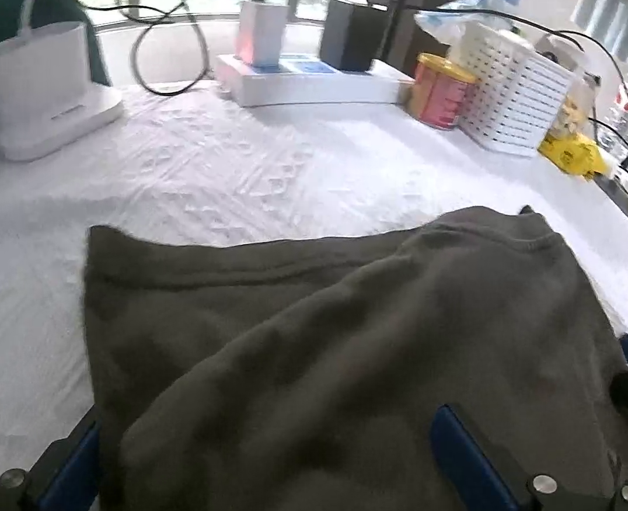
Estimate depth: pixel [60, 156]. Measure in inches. 7.2 inches
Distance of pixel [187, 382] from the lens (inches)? 3.6 inches
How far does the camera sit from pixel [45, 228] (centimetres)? 14.2 centimetres
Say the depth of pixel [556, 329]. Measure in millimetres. 146 millimetres
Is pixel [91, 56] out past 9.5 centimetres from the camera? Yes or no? yes
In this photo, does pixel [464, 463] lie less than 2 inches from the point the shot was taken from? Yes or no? no
